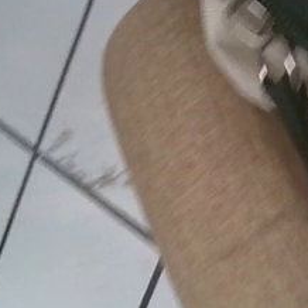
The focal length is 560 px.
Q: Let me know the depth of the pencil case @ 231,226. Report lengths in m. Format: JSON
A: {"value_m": 0.172}
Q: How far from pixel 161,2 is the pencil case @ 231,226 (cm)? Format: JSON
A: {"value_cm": 8.8}
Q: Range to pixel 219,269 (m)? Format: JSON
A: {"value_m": 0.174}
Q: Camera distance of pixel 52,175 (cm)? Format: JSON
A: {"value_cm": 29.1}
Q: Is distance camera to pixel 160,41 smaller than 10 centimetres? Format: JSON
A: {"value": false}
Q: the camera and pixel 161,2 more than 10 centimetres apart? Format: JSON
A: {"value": true}
